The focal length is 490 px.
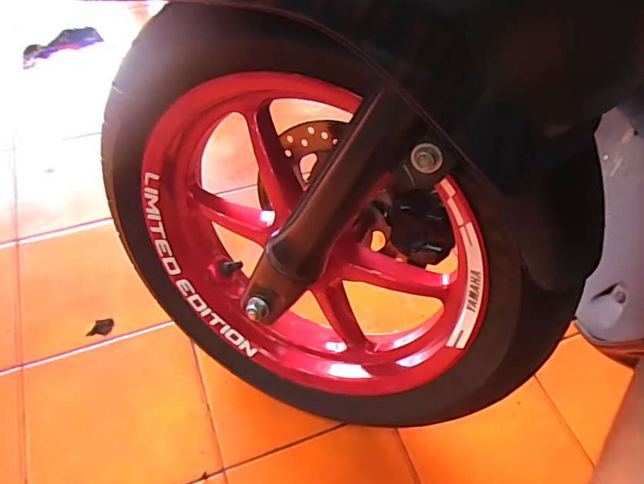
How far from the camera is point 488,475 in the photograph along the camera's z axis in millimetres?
559

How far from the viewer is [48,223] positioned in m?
0.766

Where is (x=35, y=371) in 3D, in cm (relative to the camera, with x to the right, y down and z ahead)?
(-33.7, 15.3, 57.7)

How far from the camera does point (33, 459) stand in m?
0.538

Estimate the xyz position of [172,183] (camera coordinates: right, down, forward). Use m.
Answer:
(-0.143, -0.056, 0.467)

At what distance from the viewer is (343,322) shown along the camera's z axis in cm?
48.9

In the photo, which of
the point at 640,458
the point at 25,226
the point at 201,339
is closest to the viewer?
the point at 640,458

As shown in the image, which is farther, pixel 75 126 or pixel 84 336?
pixel 75 126

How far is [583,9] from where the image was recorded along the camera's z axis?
32.2 centimetres

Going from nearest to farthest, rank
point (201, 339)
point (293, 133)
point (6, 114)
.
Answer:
point (293, 133)
point (201, 339)
point (6, 114)

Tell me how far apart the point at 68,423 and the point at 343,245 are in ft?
1.248

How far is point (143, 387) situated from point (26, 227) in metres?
0.338

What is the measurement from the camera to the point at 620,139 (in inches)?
16.84

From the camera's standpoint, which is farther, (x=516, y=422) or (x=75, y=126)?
(x=75, y=126)

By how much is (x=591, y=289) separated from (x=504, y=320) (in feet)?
0.460

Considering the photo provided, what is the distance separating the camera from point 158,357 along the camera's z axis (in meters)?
0.609

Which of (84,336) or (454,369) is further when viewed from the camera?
(84,336)

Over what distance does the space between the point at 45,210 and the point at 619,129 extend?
2.561 feet

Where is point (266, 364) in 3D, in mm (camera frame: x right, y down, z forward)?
(-62, 136, 541)

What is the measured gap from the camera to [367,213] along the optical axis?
49.0cm

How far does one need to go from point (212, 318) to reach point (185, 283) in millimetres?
50

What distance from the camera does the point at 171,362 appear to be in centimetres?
60.6

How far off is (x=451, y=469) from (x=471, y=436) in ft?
0.162
